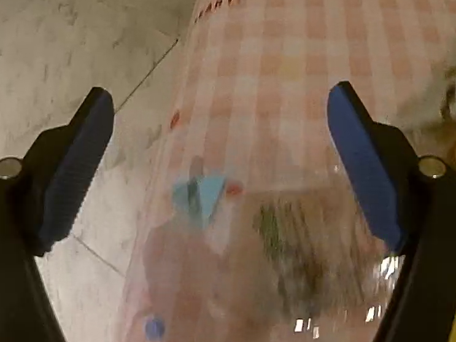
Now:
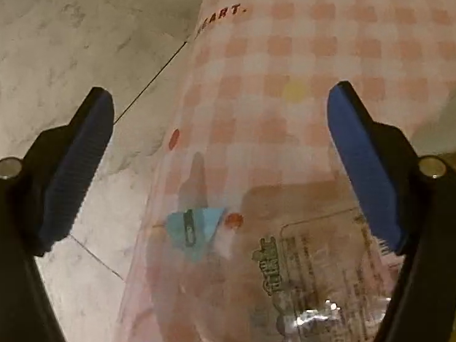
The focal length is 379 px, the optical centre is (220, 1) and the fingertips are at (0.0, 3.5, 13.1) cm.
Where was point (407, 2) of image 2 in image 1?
out of view
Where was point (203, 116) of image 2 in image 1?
[203, 98]
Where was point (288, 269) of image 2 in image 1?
[286, 235]
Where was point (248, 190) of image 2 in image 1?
[246, 167]
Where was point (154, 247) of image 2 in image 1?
[160, 221]
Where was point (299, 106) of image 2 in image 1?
[293, 86]
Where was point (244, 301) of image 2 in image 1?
[246, 267]
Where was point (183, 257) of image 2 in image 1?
[188, 225]
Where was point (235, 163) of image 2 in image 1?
[234, 141]
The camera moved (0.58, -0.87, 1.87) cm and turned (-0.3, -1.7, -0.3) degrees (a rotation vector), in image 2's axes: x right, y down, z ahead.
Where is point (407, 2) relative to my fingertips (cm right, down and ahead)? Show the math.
In image 1: out of view, so can't triangulate
Depth ≈ 25.4 cm
Right of the camera ≈ 13.7 cm
Down from the camera ≈ 0.1 cm
From the fingertips = (right, down, depth) - fingertips = (13.7, 0.1, 25.4) - (0.0, 3.5, 13.1) = (13.7, -3.4, 12.3) cm
Would closing now pinch that exact spot? no
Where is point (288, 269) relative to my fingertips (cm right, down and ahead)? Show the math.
In image 1: (286, 235)
Lens distortion: too large to triangulate
Depth ≈ 14.4 cm
Right of the camera ≈ 3.2 cm
Down from the camera ≈ 12.7 cm
From the fingertips = (right, down, depth) - fingertips = (3.2, 12.7, 14.4) - (0.0, 3.5, 13.1) = (3.2, 9.2, 1.3) cm
Would closing now pinch that exact spot? no
